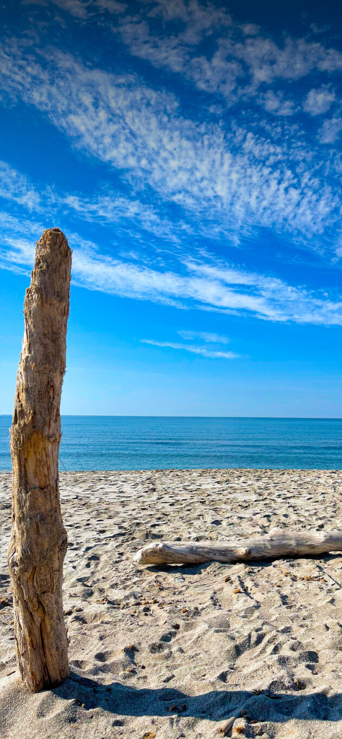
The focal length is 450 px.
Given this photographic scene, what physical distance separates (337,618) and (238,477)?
1361 centimetres

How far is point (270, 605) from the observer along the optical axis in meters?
5.51

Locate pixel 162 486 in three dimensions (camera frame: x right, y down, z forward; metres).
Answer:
(-0.30, 4.20, 15.74)

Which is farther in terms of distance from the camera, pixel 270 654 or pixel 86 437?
pixel 86 437

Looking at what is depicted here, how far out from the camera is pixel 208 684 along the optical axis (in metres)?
4.01

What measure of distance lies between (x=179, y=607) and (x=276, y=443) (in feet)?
174

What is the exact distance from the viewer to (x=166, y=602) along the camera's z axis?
588 cm

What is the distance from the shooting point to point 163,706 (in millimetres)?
3765

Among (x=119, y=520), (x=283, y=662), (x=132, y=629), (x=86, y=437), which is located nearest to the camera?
(x=283, y=662)

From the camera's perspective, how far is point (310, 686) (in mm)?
3871

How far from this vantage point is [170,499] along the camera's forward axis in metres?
12.9

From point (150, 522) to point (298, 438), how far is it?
63.0 m

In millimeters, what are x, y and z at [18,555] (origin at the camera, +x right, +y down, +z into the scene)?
(-1321, 1631, 3838)

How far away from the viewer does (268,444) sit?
176 feet

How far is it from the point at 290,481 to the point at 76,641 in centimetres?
1335

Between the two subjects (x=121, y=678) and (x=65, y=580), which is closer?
(x=121, y=678)

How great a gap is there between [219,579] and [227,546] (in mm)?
785

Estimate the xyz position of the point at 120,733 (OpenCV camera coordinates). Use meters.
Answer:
(-0.41, 2.94, 3.45)

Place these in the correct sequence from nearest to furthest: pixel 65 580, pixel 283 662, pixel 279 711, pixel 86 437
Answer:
pixel 279 711 < pixel 283 662 < pixel 65 580 < pixel 86 437

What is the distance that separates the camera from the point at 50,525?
3878 millimetres

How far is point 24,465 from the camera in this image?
3822 millimetres

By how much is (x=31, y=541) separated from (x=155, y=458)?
32392 mm
